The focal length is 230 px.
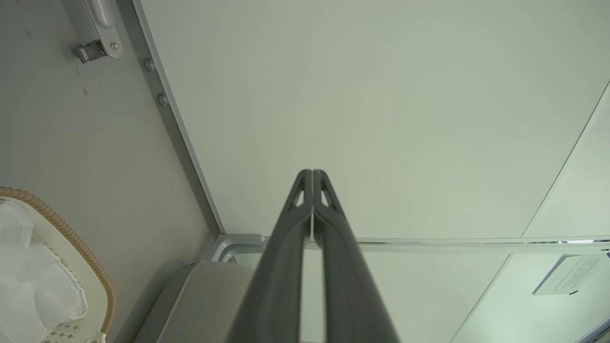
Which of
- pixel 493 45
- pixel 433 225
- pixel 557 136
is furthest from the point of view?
pixel 433 225

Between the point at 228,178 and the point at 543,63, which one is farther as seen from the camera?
the point at 228,178

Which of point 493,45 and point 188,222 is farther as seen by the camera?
point 188,222

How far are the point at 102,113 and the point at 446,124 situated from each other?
0.831 meters

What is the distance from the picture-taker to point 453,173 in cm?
66.2

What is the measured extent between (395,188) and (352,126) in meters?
0.252

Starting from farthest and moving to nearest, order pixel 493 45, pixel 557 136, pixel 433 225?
pixel 433 225
pixel 557 136
pixel 493 45

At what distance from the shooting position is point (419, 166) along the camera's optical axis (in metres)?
0.669

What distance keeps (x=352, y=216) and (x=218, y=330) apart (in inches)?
20.32

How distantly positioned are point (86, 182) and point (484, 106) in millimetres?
922

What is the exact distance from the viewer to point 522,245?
2.499 ft

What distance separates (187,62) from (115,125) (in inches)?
9.20

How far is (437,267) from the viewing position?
2.931ft

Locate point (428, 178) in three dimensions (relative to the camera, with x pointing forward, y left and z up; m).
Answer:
(0.687, -0.371, -0.043)

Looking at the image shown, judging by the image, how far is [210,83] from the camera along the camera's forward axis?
24.16 inches

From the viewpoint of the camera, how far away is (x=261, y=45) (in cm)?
55.3

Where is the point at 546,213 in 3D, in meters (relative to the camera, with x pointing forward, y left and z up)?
(0.696, -0.769, -0.155)

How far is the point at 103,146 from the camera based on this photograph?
0.513m

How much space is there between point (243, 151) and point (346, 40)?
1.378 ft

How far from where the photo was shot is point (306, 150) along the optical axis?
0.697m

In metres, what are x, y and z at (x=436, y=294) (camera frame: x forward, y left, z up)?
(0.979, -0.571, -0.562)

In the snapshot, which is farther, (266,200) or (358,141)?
(266,200)

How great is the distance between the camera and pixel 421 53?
1.679 ft
